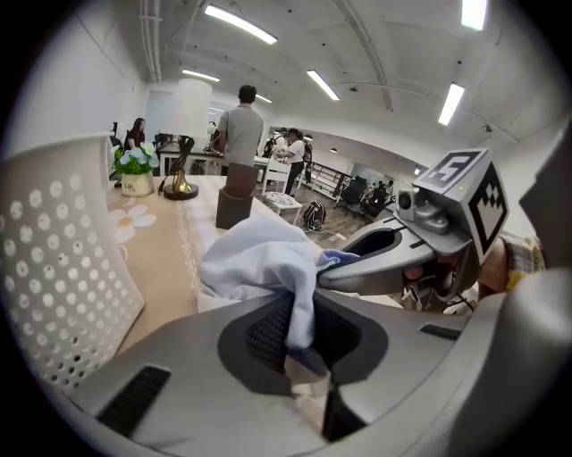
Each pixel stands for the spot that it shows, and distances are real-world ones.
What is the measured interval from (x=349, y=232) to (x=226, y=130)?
248.8 centimetres

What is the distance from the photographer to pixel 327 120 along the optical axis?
13.194ft

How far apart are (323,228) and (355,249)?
7.144 ft

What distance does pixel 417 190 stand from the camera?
0.367 feet

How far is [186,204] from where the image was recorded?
0.350m

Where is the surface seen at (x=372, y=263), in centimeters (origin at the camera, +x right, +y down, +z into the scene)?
(6.5, 3.4, 10.5)

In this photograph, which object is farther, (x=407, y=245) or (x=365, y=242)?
(x=365, y=242)

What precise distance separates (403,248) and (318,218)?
200.7 cm

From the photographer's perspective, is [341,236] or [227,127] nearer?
[227,127]

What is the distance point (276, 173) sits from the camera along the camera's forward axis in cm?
165.2

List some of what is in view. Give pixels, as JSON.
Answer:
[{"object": "garment", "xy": [259, 264]}]

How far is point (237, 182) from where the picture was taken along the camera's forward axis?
33.1 centimetres

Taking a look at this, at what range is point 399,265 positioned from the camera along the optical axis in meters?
0.091

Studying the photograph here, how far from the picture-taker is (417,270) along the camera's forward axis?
0.289 feet

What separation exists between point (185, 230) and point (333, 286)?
33.5 cm

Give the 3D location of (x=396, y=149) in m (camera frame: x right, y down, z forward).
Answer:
(2.833, -2.148, 3.042)

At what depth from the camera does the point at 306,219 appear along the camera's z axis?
2.140m

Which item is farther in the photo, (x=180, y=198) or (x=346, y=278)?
(x=180, y=198)
